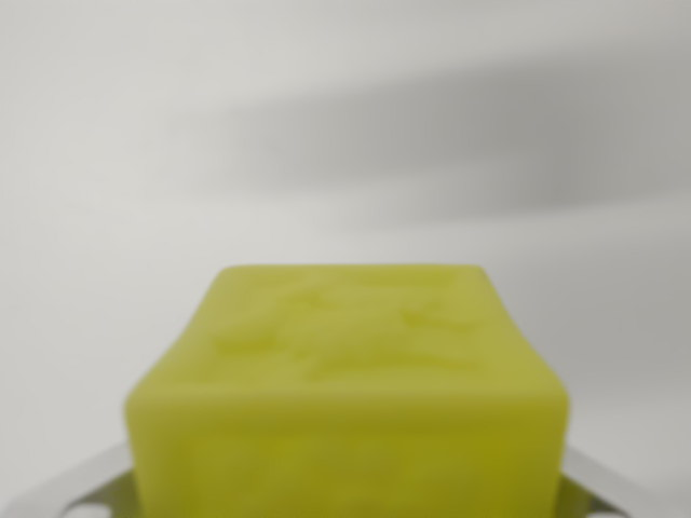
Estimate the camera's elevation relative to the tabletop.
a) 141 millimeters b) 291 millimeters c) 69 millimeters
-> b)
